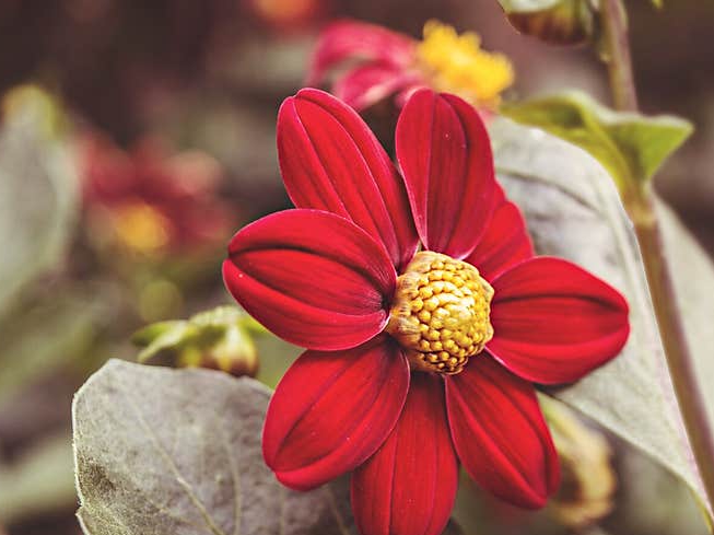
straight-line distance the red flower at (411, 320) to the yellow floret at (464, 65) (mm)	129
estimated depth of the flower bud at (580, 468) (mm)	330
the red petal at (408, 477) vs the thick stem at (688, 382) farther	thick stem
distance camera to the green leaf at (253, 526) (mm)	265
the flower bud at (580, 468) length estimate (mm)	29
the red flower at (411, 320) width (real) (mm)	74
